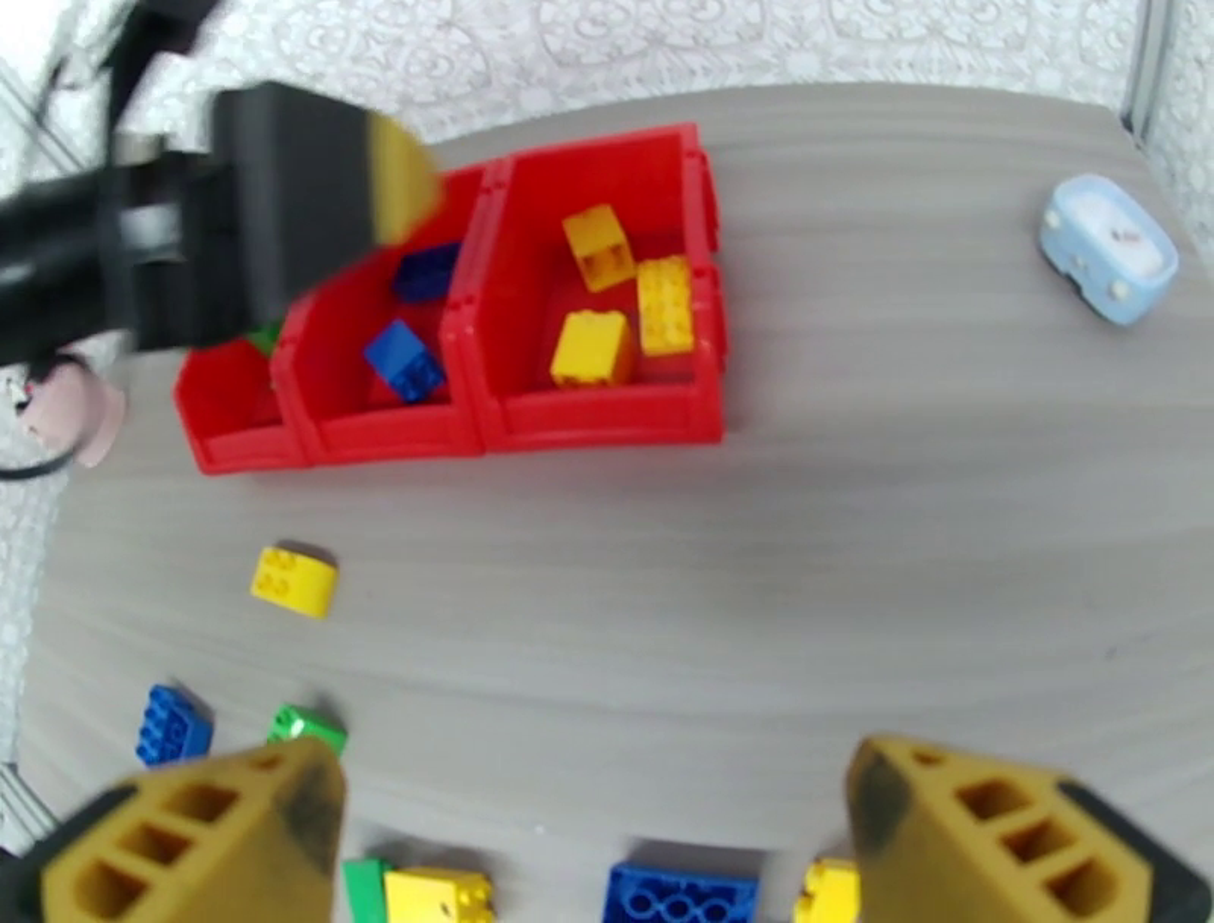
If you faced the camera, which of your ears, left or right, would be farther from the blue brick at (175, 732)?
left
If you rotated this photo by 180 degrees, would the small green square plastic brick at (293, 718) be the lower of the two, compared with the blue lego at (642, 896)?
yes
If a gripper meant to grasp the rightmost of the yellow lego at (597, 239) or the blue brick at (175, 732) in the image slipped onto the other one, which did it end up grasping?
the blue brick
